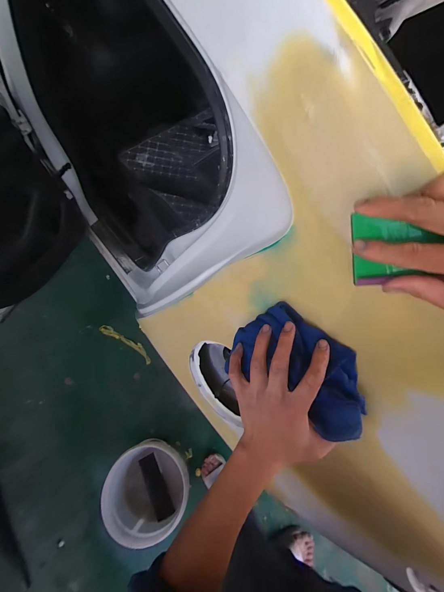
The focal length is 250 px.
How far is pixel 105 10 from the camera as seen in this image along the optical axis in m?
0.83

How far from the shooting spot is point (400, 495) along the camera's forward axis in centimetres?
32.4

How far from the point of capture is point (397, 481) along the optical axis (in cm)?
32.3

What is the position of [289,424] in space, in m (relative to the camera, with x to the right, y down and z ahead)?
(0.080, 0.152, 0.301)

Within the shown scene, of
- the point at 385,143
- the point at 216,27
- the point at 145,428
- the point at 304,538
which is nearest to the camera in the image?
the point at 385,143

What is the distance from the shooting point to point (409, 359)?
0.29 m

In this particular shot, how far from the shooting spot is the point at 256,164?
35.0 cm

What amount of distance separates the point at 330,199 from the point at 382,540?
18.81 inches

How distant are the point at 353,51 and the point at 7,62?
1.09 metres

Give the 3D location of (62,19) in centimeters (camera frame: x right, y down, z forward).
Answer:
(-48.9, -84.9, 78.2)

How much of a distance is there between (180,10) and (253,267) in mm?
313

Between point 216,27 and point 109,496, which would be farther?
point 109,496

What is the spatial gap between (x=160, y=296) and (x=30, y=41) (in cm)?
86.4

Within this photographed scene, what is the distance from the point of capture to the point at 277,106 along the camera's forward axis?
0.27 m

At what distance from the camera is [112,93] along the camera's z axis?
1.00 m

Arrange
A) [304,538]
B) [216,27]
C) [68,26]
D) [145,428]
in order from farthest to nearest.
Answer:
1. [145,428]
2. [304,538]
3. [68,26]
4. [216,27]

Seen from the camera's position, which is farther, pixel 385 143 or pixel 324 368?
pixel 324 368

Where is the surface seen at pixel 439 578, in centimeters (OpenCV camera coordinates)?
(29.0, 37.6, 34.0)

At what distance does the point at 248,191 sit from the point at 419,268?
0.801 ft

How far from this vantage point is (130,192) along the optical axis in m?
1.11

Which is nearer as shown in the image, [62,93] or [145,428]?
[62,93]

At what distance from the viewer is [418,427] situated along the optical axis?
29.9 cm

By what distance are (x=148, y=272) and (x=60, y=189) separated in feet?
2.12
